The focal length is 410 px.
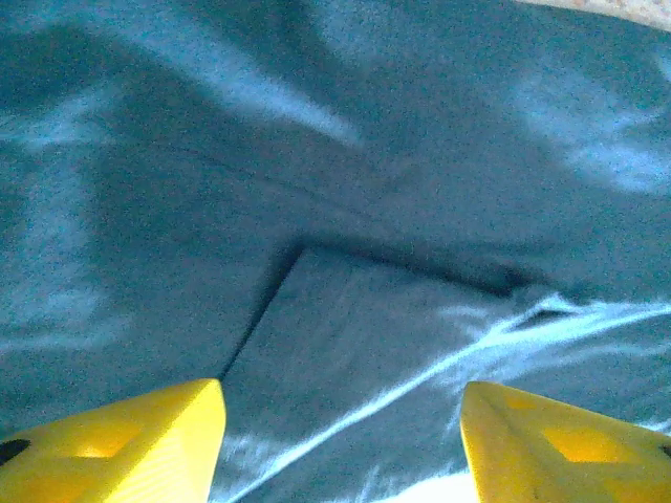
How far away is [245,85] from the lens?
11.7cm

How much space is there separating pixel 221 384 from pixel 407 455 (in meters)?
0.109

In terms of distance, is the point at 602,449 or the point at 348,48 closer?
the point at 602,449

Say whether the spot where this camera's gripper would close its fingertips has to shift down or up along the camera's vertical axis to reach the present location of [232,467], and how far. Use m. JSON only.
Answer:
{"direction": "down", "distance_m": 0.051}

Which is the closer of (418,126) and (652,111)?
(418,126)

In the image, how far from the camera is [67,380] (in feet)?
0.443

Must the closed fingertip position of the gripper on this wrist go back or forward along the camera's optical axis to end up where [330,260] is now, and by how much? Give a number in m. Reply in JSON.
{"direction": "forward", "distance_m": 0.053}

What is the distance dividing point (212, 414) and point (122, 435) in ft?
0.065

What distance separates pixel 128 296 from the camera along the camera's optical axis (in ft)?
0.432

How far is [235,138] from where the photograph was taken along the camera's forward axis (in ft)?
0.410

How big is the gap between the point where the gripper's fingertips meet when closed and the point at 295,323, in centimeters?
5.8

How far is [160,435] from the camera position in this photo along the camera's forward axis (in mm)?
66

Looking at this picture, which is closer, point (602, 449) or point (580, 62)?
point (602, 449)

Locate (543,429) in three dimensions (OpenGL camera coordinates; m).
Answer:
(0.035, -0.030, -0.069)

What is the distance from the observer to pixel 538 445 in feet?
0.207

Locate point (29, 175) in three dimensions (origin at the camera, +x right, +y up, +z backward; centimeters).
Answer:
(-8.3, 2.0, -10.9)

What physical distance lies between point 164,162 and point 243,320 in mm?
61

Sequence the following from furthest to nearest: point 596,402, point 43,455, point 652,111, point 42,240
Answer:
point 596,402 > point 652,111 > point 42,240 > point 43,455

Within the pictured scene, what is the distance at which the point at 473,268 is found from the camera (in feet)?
0.548

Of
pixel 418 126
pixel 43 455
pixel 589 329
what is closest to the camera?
pixel 43 455

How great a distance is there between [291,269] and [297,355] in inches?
1.33

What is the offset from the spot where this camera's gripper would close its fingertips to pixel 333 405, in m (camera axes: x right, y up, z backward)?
(-0.002, -0.025, -0.062)

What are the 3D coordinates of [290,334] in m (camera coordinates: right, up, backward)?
(-0.016, -0.031, -0.150)

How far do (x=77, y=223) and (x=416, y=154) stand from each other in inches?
4.36

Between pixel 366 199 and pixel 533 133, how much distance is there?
2.74 inches

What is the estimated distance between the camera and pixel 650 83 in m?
0.157

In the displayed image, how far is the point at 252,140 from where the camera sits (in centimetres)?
12.7
